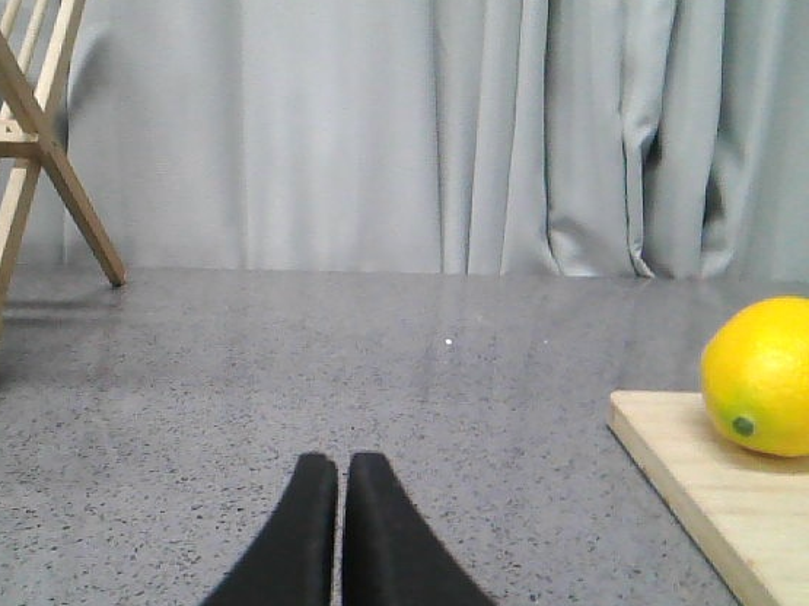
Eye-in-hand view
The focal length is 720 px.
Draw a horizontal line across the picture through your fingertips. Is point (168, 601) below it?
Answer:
Yes.
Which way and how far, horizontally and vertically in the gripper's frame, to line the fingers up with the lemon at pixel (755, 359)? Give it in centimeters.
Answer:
It's 18.3 cm right and 6.3 cm down in the gripper's frame.
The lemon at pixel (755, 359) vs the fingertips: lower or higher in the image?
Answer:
The lemon at pixel (755, 359) is higher in the image.
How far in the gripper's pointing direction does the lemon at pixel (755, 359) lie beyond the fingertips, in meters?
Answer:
Looks like 0.187 m.
